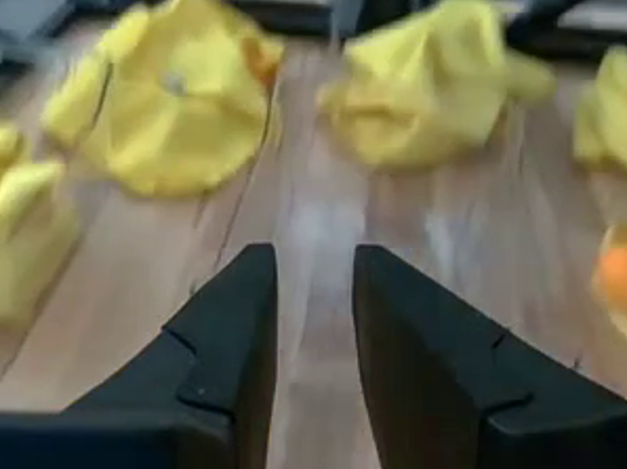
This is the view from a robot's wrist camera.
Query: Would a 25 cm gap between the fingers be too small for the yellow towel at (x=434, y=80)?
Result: no
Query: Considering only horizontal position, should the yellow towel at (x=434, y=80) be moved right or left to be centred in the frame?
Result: left
